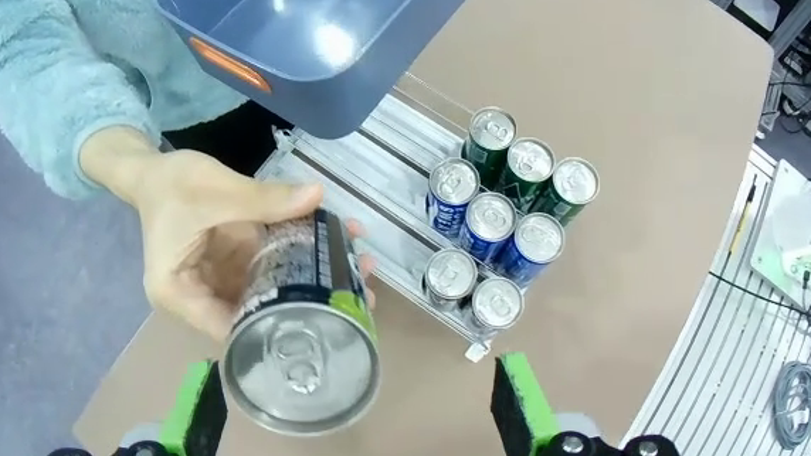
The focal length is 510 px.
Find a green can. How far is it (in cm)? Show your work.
Position in the image: (491, 132)
Endpoints: (467, 139), (504, 152)
Size in pixels = √((504 − 467)² + (152 − 139)²) = 39 px
Real size ≈ 4.3 cm
Distance = focal length × real size ÷ size in pixels = 510 × 4.3 ÷ 39 = 56.2 cm
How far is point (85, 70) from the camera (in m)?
0.342
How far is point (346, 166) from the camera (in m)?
0.677
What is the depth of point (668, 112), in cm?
66.6
